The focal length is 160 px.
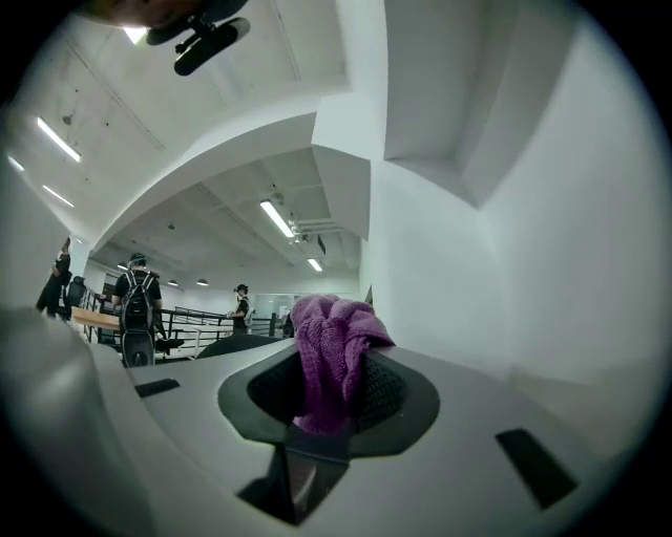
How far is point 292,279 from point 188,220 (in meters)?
3.582

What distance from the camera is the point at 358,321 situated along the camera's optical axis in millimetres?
105

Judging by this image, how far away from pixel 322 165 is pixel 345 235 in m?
3.383

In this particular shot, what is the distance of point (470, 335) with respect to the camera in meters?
0.181

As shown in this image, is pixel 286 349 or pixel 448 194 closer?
pixel 286 349

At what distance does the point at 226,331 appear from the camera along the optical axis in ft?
11.513

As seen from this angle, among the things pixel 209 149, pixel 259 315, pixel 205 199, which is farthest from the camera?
pixel 259 315

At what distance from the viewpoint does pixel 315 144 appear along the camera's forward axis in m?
0.399

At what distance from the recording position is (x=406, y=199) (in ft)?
0.907

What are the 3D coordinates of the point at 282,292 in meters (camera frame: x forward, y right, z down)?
(5.192, -1.693, 0.943)

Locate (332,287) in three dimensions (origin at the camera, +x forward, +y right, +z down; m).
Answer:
(5.379, -0.026, 0.809)

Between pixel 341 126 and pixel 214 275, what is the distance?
6.314 metres

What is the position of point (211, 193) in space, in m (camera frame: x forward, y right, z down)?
(2.569, -2.429, -1.419)

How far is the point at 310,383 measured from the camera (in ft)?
0.277

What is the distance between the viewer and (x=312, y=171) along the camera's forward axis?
2264 mm

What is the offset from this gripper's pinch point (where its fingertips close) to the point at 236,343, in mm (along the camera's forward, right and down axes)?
(143, -171, 94)

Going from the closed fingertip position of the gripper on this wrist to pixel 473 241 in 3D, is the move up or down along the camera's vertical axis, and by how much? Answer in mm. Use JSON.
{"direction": "up", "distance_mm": 92}

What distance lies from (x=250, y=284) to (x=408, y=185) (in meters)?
5.724

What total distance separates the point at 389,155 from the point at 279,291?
5.371 meters

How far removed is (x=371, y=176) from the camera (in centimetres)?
38.0

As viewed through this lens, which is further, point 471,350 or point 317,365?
point 471,350

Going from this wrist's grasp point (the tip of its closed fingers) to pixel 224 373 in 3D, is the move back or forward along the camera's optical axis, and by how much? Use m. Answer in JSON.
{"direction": "back", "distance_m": 0.051}

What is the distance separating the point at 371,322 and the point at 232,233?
188.35 inches

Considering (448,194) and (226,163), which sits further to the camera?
(226,163)

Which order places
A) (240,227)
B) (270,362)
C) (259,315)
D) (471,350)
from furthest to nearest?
(259,315), (240,227), (471,350), (270,362)

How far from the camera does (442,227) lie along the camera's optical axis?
0.243 m

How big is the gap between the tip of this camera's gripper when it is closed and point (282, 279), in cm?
551.2
